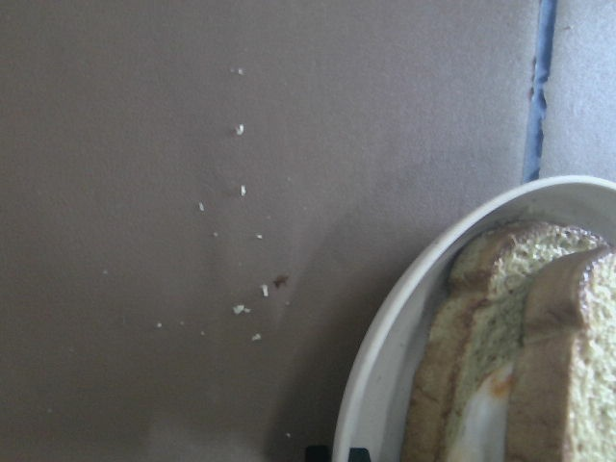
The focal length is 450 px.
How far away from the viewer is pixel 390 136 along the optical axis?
0.516 ft

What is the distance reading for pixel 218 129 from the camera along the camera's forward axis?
0.13m

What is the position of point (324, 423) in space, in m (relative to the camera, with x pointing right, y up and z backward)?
(0.006, -0.065, -0.153)

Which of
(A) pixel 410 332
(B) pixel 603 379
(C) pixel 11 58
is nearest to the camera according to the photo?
(C) pixel 11 58

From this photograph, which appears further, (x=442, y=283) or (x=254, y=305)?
(x=442, y=283)

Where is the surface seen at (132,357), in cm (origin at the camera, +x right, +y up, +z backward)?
(-5.0, -3.5, -12.7)

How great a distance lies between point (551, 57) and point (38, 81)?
0.619 feet

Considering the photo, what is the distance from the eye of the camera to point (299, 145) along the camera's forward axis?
5.67 inches

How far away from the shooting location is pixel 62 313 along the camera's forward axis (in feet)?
0.39

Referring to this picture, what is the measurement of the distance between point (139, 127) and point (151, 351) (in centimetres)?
6.4

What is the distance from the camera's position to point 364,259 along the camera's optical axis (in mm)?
155

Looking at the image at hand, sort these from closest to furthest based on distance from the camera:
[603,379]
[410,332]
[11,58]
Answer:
[11,58] < [603,379] < [410,332]

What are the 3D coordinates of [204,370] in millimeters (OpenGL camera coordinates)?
(-31, -41, -136)

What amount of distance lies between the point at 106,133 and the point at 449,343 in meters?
0.12

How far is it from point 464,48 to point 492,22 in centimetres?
1.8

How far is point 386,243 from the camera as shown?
158 millimetres

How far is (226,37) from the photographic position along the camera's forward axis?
133 mm

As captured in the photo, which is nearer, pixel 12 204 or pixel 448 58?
pixel 12 204

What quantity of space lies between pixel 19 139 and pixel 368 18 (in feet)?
0.37

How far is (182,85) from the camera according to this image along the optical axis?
12.9 cm

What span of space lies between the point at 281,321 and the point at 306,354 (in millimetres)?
15

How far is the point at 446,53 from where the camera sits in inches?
6.50
